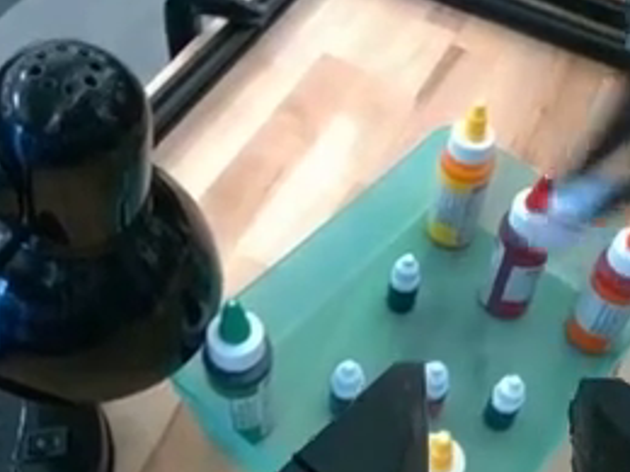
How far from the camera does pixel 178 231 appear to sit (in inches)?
14.47

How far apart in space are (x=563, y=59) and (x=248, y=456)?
0.438 metres

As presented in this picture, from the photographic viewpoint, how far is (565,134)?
61.0 cm

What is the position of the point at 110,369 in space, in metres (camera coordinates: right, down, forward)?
(-0.089, 0.060, 0.366)

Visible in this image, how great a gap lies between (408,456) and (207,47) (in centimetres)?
59.0

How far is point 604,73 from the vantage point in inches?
25.78

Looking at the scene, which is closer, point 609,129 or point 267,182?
point 609,129

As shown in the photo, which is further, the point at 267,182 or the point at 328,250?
the point at 267,182

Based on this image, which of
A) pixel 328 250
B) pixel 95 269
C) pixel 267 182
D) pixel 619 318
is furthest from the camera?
pixel 267 182

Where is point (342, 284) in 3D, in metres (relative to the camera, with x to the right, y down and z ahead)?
(0.020, 0.032, 0.518)

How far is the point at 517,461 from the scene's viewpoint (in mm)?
443

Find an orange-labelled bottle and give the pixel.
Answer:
(442, 463)

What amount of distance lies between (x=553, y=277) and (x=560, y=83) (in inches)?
8.09

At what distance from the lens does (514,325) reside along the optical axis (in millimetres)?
501

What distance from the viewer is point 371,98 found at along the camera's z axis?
628 mm

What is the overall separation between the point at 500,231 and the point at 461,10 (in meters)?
0.316

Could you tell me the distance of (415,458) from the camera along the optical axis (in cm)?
7.9

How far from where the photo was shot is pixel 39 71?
0.286m
